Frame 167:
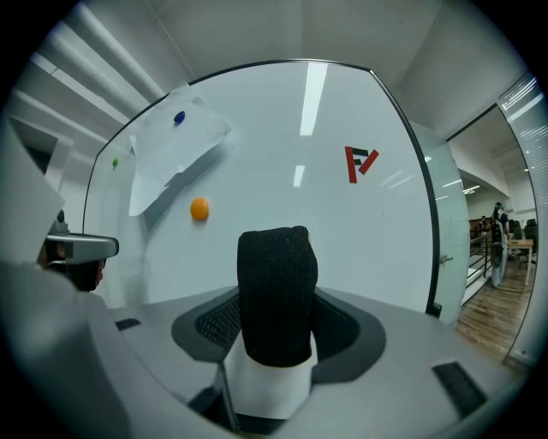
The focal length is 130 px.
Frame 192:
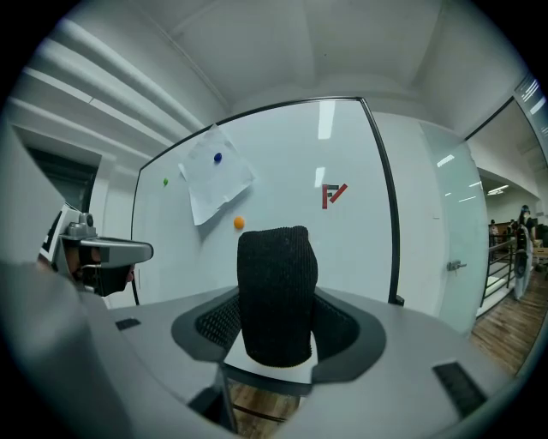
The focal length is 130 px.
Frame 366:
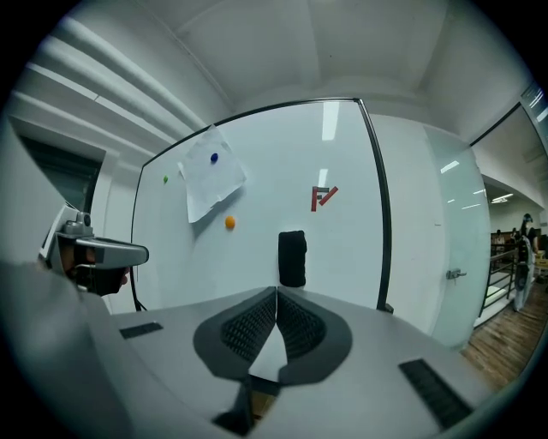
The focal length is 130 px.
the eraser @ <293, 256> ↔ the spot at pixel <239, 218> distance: 6.7 in
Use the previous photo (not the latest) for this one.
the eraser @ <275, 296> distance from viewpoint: 3.0 in
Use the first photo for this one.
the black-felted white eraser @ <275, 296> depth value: 3.2 in
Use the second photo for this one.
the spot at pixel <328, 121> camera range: 11.5 in
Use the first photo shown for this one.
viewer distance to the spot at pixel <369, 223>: 5.7 in
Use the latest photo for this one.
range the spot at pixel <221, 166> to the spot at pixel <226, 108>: 77.8 in
